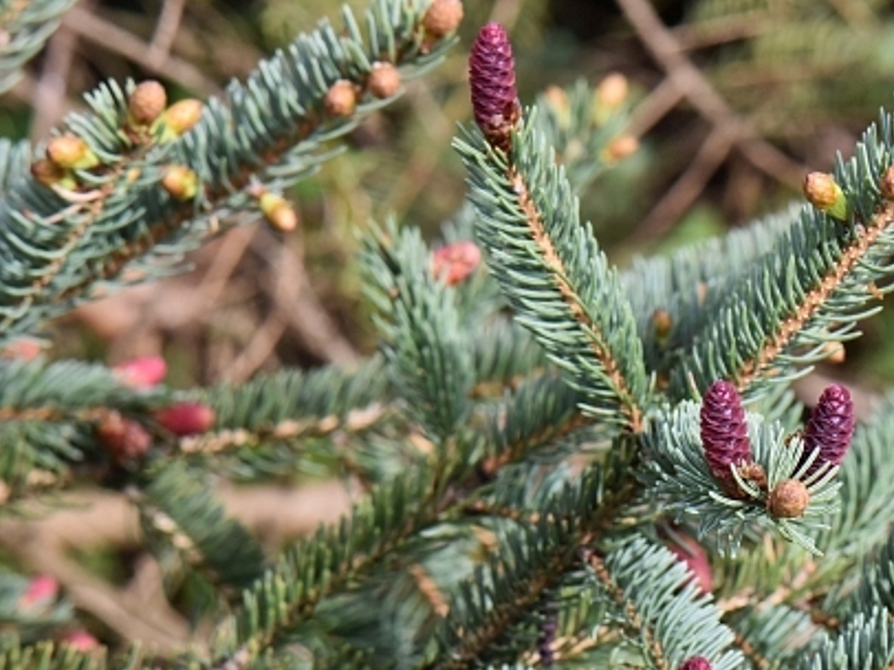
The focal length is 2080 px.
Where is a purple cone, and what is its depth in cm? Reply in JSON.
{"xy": [494, 84], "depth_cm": 34.5}
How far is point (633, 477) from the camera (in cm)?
37.5
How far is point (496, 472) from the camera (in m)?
0.42
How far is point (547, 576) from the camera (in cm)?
38.8
